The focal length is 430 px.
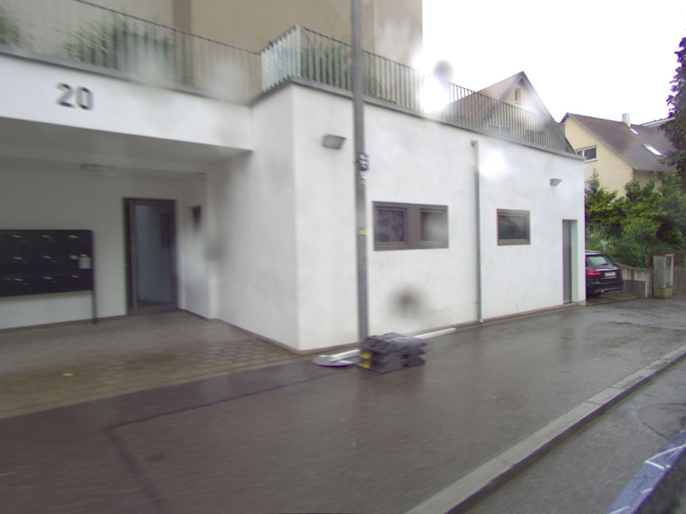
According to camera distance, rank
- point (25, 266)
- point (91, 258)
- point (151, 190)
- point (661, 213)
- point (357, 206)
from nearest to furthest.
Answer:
point (357, 206), point (25, 266), point (91, 258), point (151, 190), point (661, 213)

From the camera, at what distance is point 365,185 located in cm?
631

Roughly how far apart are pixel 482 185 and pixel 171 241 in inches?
243

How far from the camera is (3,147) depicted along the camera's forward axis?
212 inches

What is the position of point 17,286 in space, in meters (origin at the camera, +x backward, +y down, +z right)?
(-6.23, 0.43, -4.98)

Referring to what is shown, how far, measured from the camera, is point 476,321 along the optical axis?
8.23 metres

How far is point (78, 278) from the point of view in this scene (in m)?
6.79

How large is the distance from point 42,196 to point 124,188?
1.29m

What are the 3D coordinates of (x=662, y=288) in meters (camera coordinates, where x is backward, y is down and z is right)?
(-13.40, 0.90, 9.56)

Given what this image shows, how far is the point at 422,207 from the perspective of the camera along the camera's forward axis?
7.22 m

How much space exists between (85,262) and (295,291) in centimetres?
393

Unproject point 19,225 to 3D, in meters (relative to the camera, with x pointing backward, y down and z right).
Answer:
(-6.42, -0.49, -5.10)

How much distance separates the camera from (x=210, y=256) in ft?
23.8

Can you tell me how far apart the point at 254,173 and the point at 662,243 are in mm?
14689

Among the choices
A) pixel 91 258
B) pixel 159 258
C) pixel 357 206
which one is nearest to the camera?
pixel 357 206

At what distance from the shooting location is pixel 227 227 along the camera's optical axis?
6.96 m

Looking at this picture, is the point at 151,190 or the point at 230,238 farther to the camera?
the point at 151,190

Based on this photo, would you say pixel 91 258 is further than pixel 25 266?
Yes

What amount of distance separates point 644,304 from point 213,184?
1137 centimetres

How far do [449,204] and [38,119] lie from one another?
617 centimetres

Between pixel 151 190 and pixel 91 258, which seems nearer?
pixel 91 258

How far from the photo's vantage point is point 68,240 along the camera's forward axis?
668 cm

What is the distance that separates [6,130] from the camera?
473 cm
